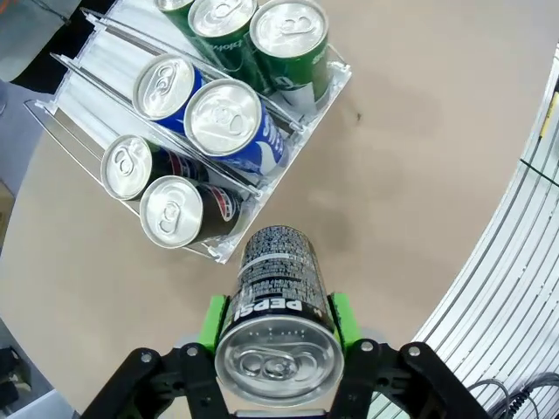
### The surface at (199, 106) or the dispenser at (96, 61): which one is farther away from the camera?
the dispenser at (96, 61)

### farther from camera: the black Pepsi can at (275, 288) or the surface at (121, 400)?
the black Pepsi can at (275, 288)

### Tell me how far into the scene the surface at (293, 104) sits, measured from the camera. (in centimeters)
28.9 centimeters

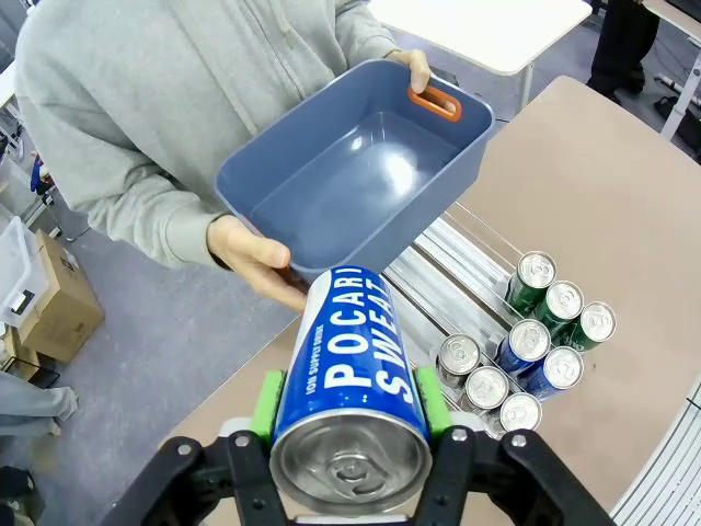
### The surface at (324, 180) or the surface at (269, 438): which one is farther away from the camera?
the surface at (324, 180)

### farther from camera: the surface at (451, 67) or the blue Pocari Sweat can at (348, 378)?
the surface at (451, 67)

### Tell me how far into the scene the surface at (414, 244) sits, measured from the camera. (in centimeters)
66.7 centimeters

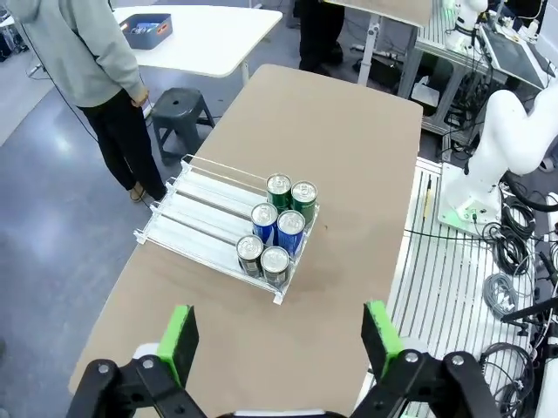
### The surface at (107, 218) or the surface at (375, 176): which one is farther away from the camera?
the surface at (107, 218)

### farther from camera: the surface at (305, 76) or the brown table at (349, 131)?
the surface at (305, 76)

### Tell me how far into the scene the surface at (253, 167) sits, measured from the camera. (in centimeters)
82.3 centimeters

